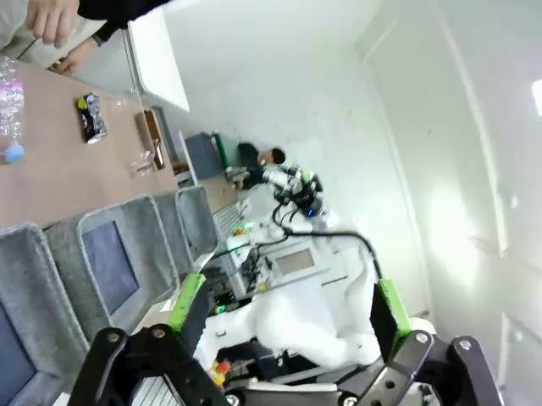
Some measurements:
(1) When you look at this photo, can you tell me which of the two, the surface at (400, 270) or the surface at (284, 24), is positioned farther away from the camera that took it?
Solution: surface at (400, 270)
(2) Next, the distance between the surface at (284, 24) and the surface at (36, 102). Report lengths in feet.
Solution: 8.6
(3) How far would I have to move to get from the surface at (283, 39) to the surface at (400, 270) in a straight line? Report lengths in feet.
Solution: 9.8
